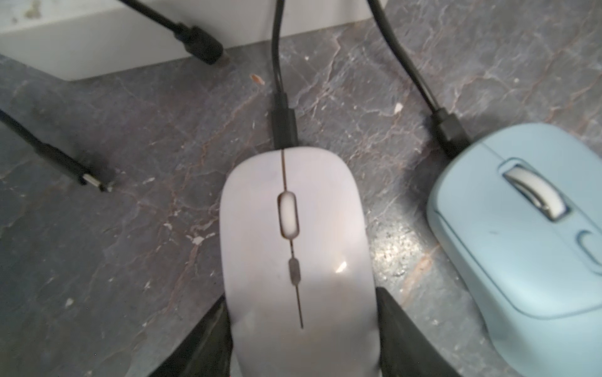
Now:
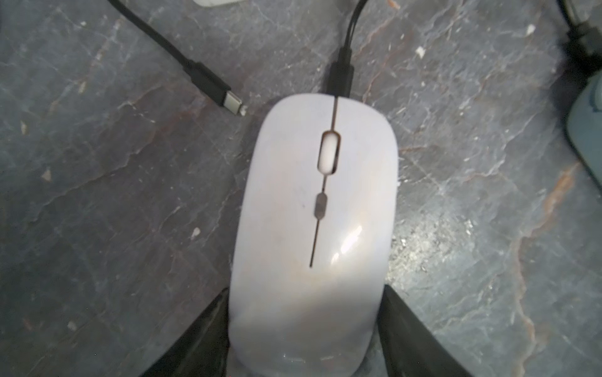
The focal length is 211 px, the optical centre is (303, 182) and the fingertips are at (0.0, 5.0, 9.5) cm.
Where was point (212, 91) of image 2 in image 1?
[67, 172]
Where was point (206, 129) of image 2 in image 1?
[74, 204]
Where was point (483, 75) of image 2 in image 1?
[347, 155]
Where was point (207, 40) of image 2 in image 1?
[71, 115]
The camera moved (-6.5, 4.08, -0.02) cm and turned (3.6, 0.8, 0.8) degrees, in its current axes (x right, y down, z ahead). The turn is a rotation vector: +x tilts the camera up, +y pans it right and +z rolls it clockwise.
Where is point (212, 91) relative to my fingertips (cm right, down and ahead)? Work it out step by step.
In image 1: (67, 172)
Lens distortion: small
Corrected for the turn = (67, 172) rotated by (-3.6, -0.8, -0.8) degrees = (60, 189)
Parallax in x = 60 - 212 = -152 px
Pixels from centre = 60 - 303 = -243 px
Depth = (focal length * move right - pixels from centre * move ahead) / parallax = (211 * (-6.5) - (-243) * (-0.02)) / (-152) = (-1371.5 - 4.86) / (-152) = -1376.36 / (-152) = 9.1 cm
Right of the camera ~ -3.9 cm
Down from the camera ~ -3.7 cm
From the fingertips = (right, down, depth) - fingertips = (-3.9, -3.7, 9.1) - (0.0, 5.0, 9.5) = (-3.9, -8.7, -0.4) cm
Between the fingers? no
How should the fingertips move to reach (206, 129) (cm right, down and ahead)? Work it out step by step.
In image 1: (74, 204)
Lens distortion: small
Corrected for the turn = (74, 204) rotated by (-3.6, -0.8, -0.8) degrees = (66, 221)
Parallax in x = 66 - 206 = -140 px
Pixels from centre = 66 - 303 = -237 px
Depth = (focal length * move right - pixels from centre * move ahead) / parallax = (211 * (-6.5) - (-237) * (-0.02)) / (-140) = (-1371.5 - 4.74) / (-140) = -1376.24 / (-140) = 9.8 cm
Right of the camera ~ -4.5 cm
Down from the camera ~ -2.3 cm
From the fingertips = (right, down, depth) - fingertips = (-4.5, -2.3, 9.8) - (0.0, 5.0, 9.5) = (-4.5, -7.3, 0.3) cm
Between the fingers? no
